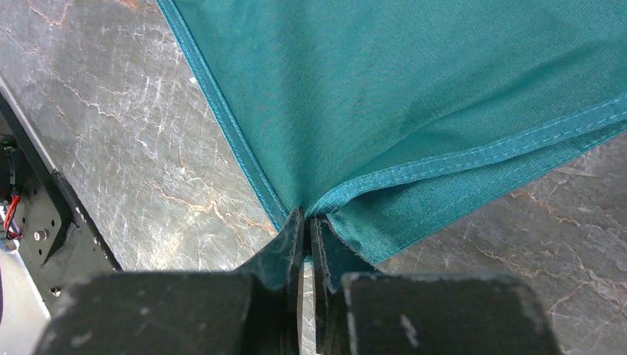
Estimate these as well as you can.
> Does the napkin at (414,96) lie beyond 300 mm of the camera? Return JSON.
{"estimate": false}
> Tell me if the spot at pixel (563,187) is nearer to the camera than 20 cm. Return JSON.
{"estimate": true}
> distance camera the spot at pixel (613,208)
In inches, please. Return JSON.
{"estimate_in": 4.3}
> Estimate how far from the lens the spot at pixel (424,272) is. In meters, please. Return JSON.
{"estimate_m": 0.141}
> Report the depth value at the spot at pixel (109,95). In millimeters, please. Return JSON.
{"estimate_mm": 246}
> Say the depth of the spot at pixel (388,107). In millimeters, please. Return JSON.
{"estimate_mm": 144}
